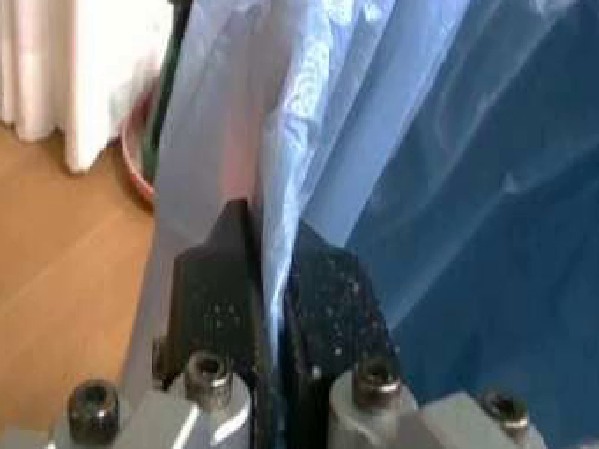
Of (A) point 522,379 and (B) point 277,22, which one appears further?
(A) point 522,379

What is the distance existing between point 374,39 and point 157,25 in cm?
66.6

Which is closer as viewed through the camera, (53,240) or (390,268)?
(390,268)

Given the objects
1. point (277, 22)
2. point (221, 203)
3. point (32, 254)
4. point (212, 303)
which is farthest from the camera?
point (32, 254)

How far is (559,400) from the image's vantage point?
0.878 feet

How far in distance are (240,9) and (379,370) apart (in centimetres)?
7.7

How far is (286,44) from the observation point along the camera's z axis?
4.61 inches

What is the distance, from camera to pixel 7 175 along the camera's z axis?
2.196 ft

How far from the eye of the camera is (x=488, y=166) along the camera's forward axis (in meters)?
0.231

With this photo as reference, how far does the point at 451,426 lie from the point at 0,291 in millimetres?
604

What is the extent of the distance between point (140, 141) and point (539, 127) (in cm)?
58.8

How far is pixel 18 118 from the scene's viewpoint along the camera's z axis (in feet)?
2.289

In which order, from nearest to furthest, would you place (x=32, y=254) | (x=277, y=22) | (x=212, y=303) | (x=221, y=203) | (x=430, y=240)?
(x=212, y=303)
(x=277, y=22)
(x=221, y=203)
(x=430, y=240)
(x=32, y=254)

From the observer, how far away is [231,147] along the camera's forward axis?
0.139 metres

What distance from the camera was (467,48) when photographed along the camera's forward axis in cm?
19.8

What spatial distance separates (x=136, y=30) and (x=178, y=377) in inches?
27.01

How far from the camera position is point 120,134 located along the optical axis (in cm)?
75.0

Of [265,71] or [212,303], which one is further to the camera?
[265,71]

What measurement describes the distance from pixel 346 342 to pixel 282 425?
0.060ft

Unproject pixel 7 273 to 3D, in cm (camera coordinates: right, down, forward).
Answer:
(-32.2, 4.1, 58.8)

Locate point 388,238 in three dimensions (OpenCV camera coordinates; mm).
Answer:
(35, 4, 241)

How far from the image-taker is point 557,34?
202 mm

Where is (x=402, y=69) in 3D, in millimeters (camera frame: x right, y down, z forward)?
(27, -31, 158)
